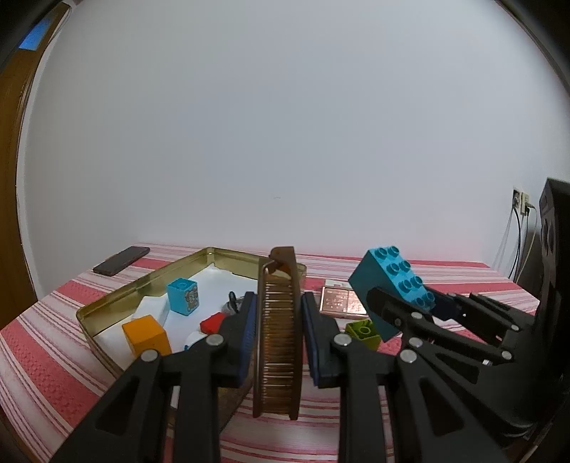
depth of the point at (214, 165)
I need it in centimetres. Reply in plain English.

The depth is 50.1 cm.

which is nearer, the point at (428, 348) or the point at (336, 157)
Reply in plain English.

the point at (428, 348)

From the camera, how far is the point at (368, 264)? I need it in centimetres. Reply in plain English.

Estimated at 15.3 cm.

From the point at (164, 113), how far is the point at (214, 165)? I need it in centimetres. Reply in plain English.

22.8 cm or so.

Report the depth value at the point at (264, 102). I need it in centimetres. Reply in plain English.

It's 44.4 cm away.

